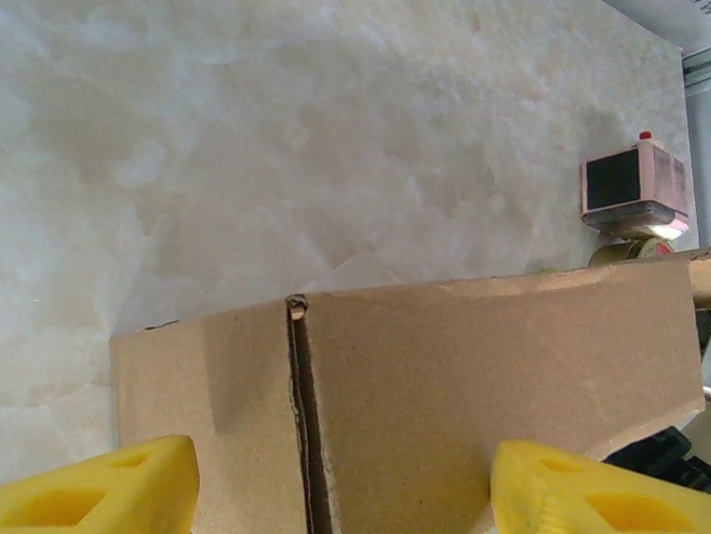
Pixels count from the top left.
(1) Report the depth value at point (51, 3).
[a] 42.1 cm [b] 19.4 cm [c] 4.1 cm [d] 8.9 cm
Solution: [b]
(2) Check whether the distance from the camera to point (271, 143) exceeds 10 cm.
[a] No [b] Yes
Solution: [b]
(3) Please tell me the depth of point (474, 36) as seen from the camera.
[a] 35.5 cm [b] 8.7 cm [c] 22.2 cm [d] 13.9 cm
Solution: [a]
(4) Depth check: which is nearer the camera, point (183, 1) or point (682, 154)?
[a] point (682, 154) [b] point (183, 1)
Solution: [b]
(5) Give an estimate of the distance between point (126, 199) and point (183, 1).
[a] 16.1 cm [b] 3.7 cm [c] 6.1 cm [d] 9.9 cm
Solution: [d]
(6) Is point (126, 199) nearer to the point the photo was taken from than point (344, 518)?
[a] Yes [b] No
Solution: [b]
(7) how far apart point (682, 154) and point (344, 518)
[a] 37.8 cm [b] 22.6 cm [c] 63.3 cm
Solution: [c]
